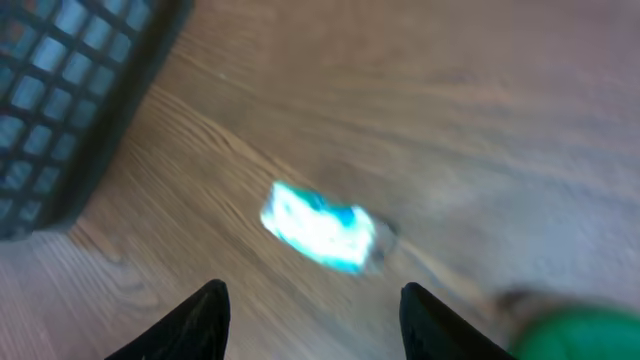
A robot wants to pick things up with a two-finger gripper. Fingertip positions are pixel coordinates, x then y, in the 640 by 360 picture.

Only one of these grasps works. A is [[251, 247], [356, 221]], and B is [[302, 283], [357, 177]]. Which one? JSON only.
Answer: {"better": "B", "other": "finger_hits_object"}

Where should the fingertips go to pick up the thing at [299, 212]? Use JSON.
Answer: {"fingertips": [[317, 272], [344, 190]]}

